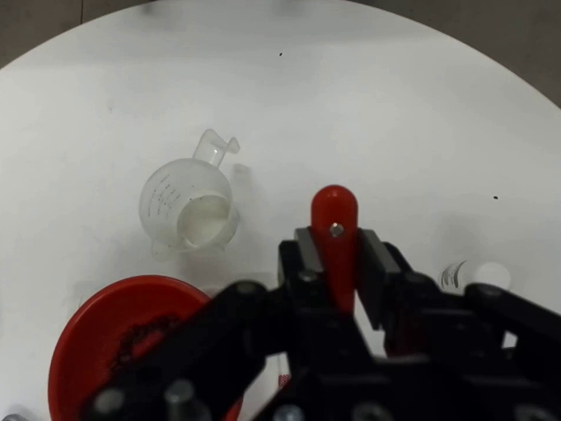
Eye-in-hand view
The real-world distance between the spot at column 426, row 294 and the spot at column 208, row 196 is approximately 11 inches.
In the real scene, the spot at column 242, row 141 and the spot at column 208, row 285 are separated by 6 inches, point to point.
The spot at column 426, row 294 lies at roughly 5 inches from the camera.
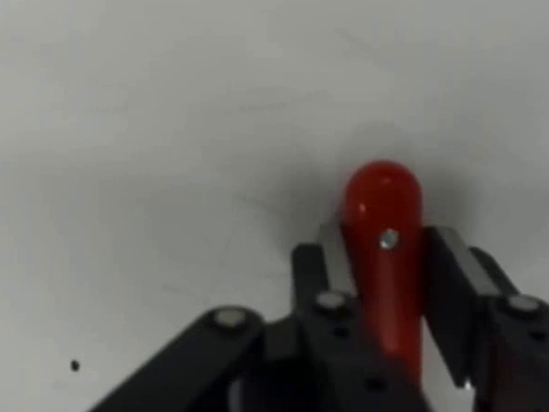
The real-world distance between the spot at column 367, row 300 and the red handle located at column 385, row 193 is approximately 1 inch.
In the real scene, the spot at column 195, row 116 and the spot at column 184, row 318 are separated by 2 inches, point to point.
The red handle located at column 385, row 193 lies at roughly 6 inches from the camera.
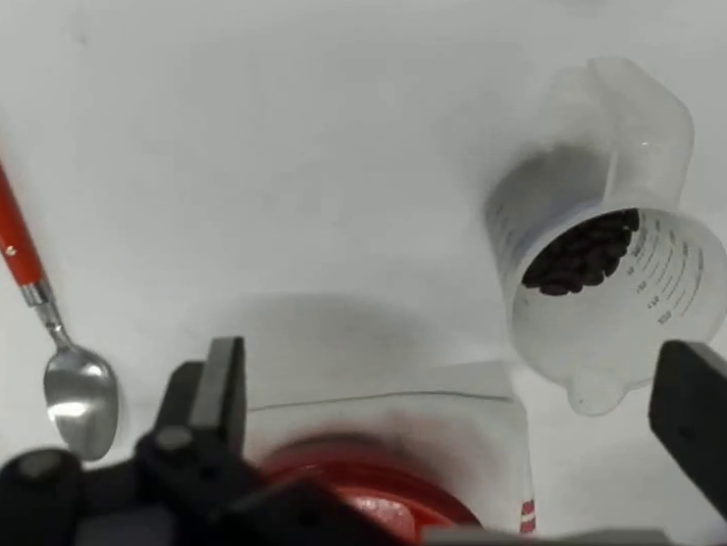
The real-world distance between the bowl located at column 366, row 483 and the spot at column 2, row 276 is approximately 8 inches.
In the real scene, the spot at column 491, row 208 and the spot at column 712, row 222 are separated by 4 inches, point to point.
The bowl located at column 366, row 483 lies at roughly 14 inches from the camera.
